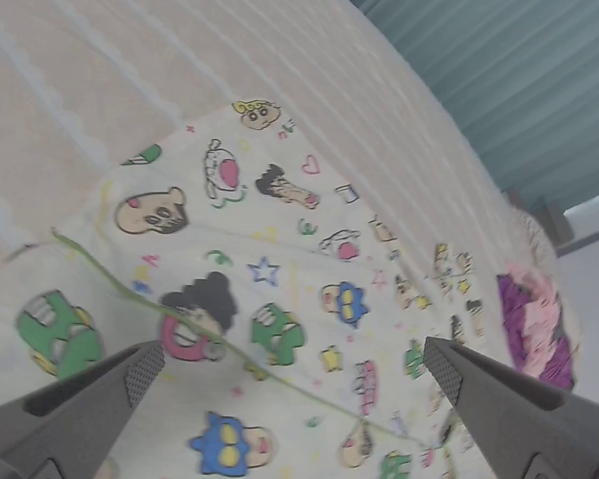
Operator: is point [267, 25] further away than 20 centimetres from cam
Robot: Yes
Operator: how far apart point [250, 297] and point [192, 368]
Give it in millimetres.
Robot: Roughly 63 millimetres
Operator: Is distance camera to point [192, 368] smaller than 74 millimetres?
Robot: No
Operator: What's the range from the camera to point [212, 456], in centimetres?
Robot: Roughly 14.5 centimetres
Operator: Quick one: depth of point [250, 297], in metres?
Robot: Roughly 0.198 metres
